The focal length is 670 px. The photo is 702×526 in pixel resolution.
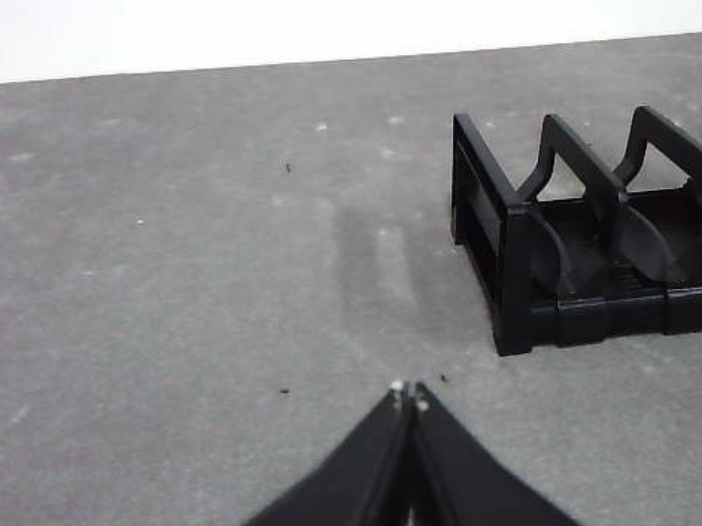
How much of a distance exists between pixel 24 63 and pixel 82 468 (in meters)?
0.584

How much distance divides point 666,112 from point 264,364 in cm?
42.9

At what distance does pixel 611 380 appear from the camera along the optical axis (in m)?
0.294

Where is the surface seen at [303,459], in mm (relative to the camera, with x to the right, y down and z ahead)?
(-19, 78, 272)

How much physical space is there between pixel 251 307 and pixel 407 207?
0.450 ft

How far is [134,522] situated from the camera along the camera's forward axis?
254 millimetres

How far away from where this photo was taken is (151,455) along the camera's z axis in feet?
0.922

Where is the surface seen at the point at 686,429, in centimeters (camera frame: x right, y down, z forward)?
(13.7, 6.8, 26.6)

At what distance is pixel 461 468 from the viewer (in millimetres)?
93

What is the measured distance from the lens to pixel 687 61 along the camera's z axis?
670 millimetres

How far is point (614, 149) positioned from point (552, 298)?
0.240m

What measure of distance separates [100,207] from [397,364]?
0.262 m

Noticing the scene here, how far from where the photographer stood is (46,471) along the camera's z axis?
278mm

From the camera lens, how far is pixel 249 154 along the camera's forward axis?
53.8 centimetres

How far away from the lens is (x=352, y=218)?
43.9 centimetres

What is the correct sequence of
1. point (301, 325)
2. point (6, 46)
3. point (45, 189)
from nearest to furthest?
point (301, 325) → point (45, 189) → point (6, 46)

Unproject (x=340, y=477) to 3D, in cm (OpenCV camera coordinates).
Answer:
(-0.1, 2.9, 9.2)

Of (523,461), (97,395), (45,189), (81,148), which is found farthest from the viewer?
(81,148)

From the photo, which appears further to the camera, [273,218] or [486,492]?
[273,218]

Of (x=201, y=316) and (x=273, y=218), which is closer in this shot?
(x=201, y=316)

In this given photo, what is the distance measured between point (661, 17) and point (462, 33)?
0.762 feet

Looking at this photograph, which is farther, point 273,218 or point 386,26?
point 386,26

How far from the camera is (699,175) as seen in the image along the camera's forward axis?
0.314 m
